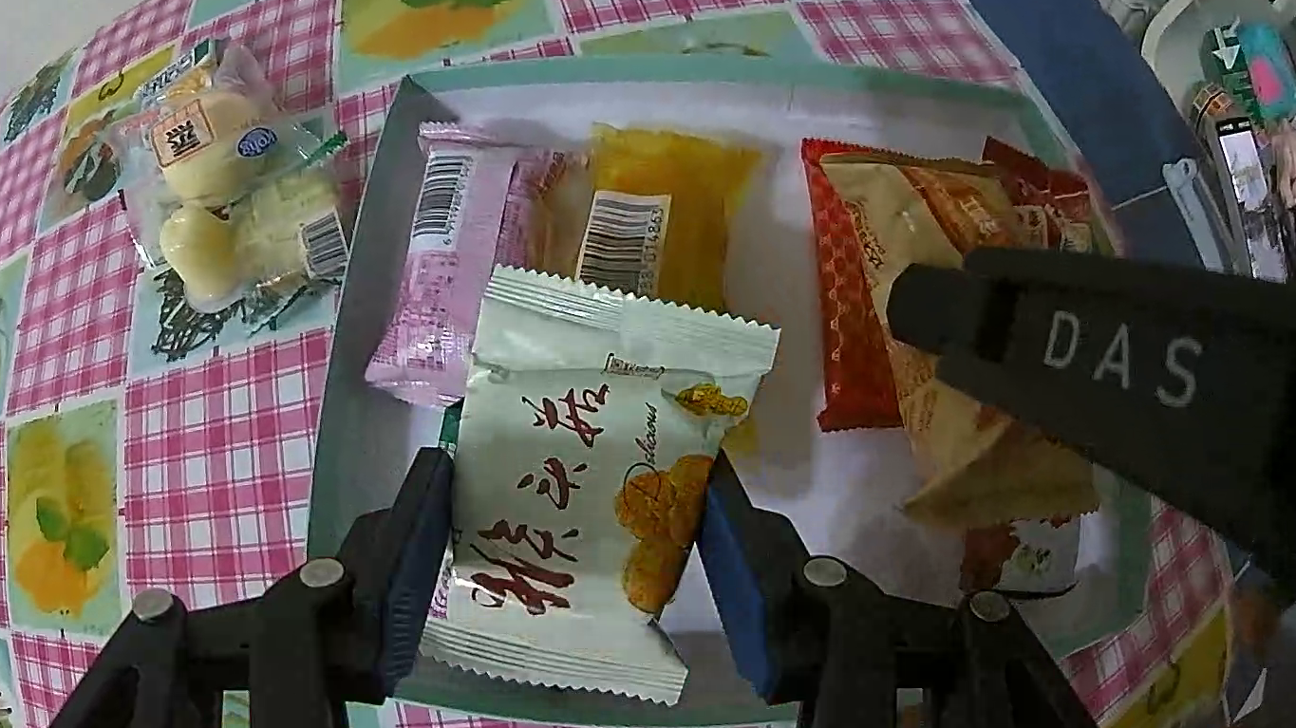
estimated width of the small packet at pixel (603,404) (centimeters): 4.6
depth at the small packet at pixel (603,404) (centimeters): 10.5
